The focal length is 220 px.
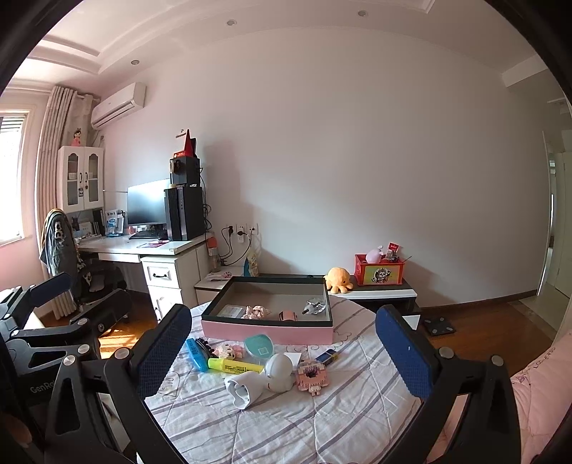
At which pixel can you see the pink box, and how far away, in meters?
[266, 330], 0.412 meters

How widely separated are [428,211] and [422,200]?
0.342 feet

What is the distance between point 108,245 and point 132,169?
0.801m

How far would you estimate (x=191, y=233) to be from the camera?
4.631ft

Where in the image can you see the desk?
[142,246]

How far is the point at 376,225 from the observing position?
1474 millimetres

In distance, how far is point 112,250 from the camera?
124.0 centimetres

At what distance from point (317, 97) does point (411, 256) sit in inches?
54.80

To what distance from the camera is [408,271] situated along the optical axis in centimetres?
149.9

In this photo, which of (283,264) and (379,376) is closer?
(379,376)

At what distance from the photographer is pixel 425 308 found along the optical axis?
1.520 meters

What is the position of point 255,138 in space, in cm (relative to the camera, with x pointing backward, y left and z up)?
(-147.4, 18.9, 77.8)

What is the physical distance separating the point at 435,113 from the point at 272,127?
4.383 feet

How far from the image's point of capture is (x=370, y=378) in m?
0.296

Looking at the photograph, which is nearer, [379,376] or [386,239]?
[379,376]

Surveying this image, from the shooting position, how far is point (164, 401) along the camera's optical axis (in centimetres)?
24.3

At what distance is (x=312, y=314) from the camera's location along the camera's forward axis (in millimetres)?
517

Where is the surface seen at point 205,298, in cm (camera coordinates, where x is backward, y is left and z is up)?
(-136.3, 50.5, -35.9)

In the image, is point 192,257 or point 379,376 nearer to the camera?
point 379,376
